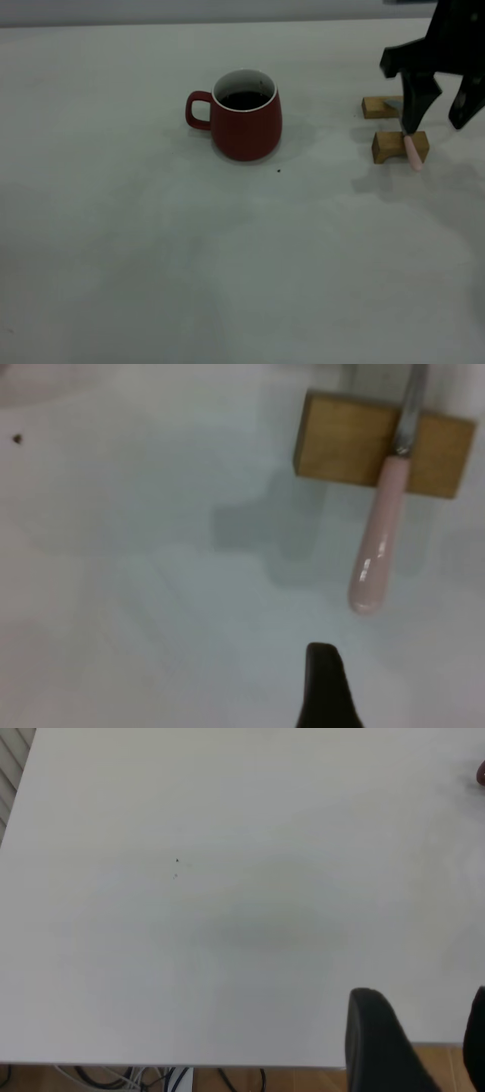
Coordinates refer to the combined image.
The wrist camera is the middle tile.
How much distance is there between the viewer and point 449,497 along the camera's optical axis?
0.607 ft

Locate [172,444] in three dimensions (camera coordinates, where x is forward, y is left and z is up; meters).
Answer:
(0.211, 0.030, 0.049)

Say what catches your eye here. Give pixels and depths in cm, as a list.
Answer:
- tan block [345,440]: 18.2 cm

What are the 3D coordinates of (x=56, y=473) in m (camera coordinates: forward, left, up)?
(0.218, 0.085, 0.036)

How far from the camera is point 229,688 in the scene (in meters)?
0.247

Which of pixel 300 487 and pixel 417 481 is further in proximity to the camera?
pixel 300 487

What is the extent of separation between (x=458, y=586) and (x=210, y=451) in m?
0.135

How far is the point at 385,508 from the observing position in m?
0.176

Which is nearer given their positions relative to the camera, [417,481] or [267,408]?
[417,481]

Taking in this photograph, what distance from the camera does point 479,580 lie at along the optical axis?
0.728 ft

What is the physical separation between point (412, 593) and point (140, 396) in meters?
0.157

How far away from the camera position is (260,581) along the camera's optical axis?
8.99 inches

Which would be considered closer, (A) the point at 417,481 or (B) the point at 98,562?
(A) the point at 417,481

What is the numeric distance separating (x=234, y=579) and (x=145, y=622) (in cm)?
5.2

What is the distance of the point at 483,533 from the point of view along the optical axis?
21.5 centimetres

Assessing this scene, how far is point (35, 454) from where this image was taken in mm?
216

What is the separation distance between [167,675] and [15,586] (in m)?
0.090

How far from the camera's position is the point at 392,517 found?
0.577ft
